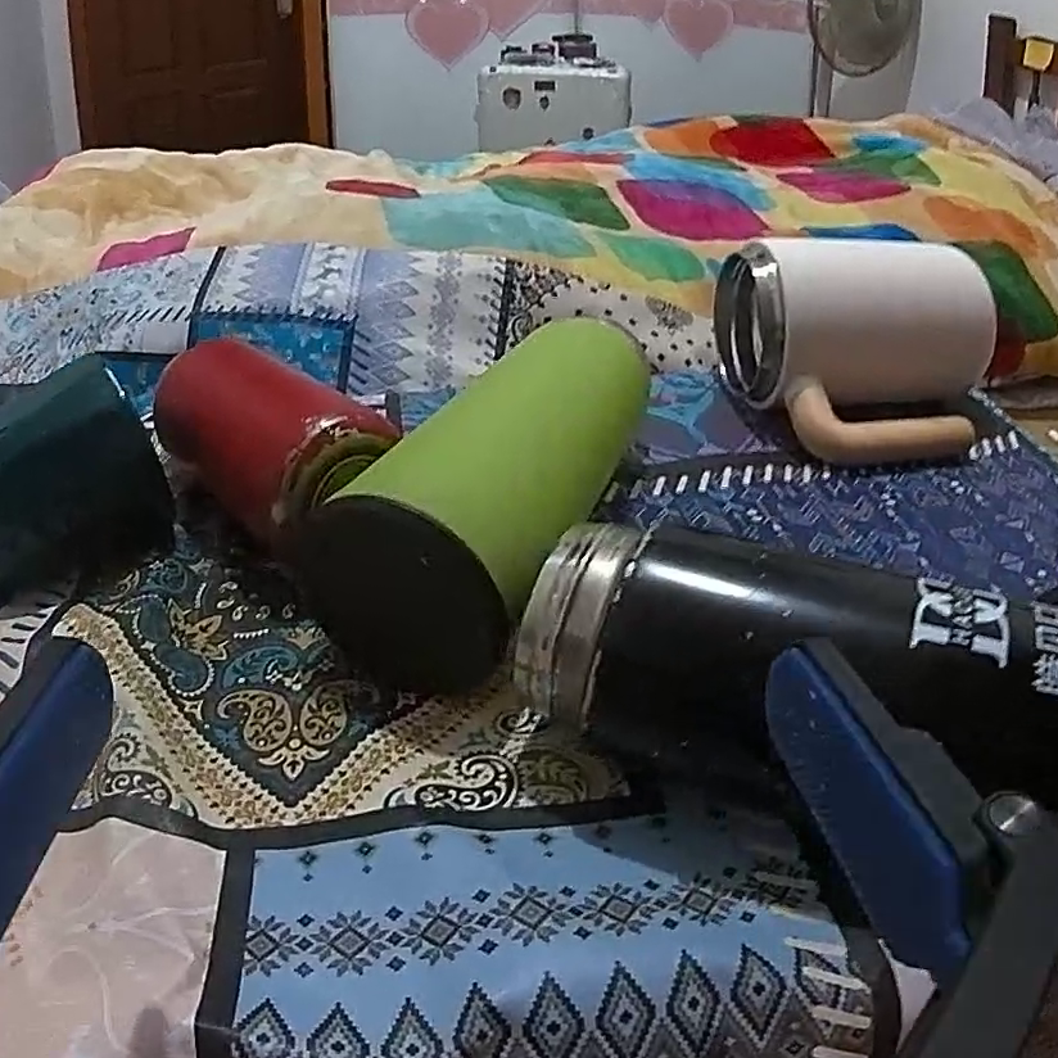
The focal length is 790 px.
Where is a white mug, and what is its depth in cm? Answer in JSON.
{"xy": [864, 338], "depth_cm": 32.5}
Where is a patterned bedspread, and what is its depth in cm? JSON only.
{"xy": [441, 941], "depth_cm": 14.1}
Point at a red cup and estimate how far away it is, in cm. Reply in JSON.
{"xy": [261, 428], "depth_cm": 26.3}
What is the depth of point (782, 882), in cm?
14.7
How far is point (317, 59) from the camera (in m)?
1.983
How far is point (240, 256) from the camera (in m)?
0.607
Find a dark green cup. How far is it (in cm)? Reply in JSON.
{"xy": [43, 479], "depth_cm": 24.9}
